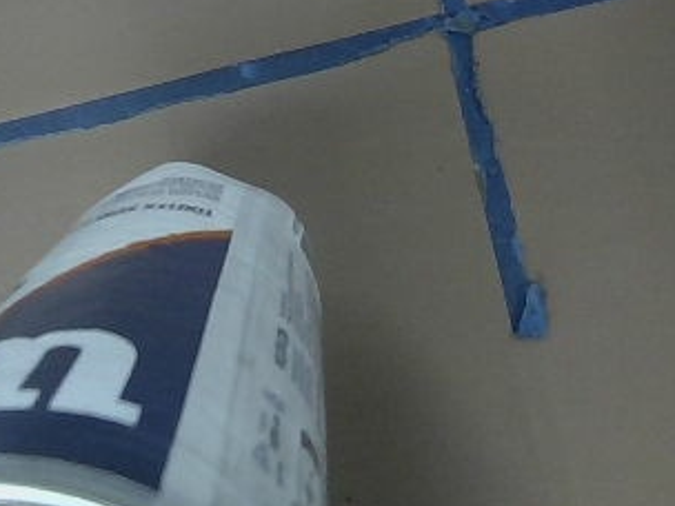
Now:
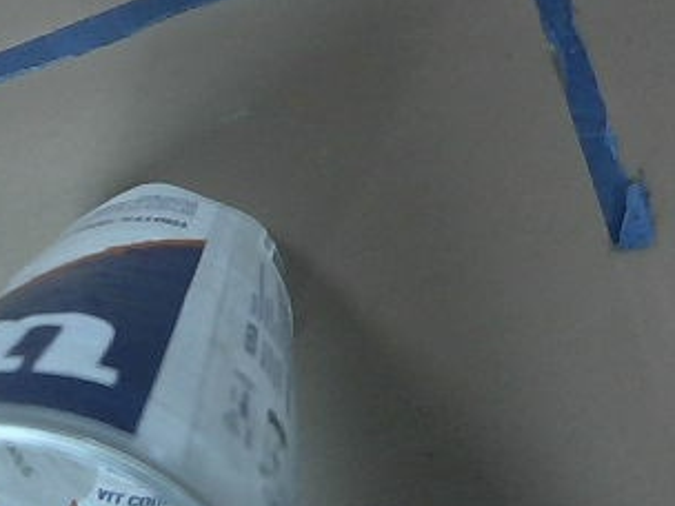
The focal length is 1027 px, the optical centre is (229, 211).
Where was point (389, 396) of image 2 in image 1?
hidden
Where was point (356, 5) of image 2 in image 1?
[322, 114]
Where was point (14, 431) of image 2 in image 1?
moved
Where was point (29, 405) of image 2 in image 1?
moved
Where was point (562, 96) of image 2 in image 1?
[482, 207]
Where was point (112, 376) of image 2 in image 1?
moved
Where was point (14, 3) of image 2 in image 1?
[39, 79]
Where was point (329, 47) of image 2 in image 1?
[297, 146]
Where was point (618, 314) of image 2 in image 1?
[513, 392]
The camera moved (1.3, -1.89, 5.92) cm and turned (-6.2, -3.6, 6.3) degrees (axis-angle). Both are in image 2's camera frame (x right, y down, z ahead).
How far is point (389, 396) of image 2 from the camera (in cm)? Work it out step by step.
In image 1: hidden, so can't triangulate
Depth by eye: about 32.4 cm
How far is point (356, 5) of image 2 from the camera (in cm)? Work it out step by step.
In image 1: (322, 114)
Lens distortion: small
With the camera's turn undone = (322, 114) rotated by (6.2, 3.6, -6.3) degrees = (372, -14)
Disparity in y = -14 - 5 = -19 px
Pixels from centre = -14 - 211 = -225 px
Depth = (focal length * move down - pixels from centre * move ahead) / disparity = (1027 * (-1.89) - (-225) * 5.92) / (-19) = (-1941.03 - (-1332)) / (-19) = -609.03 / (-19) = 32.1 cm
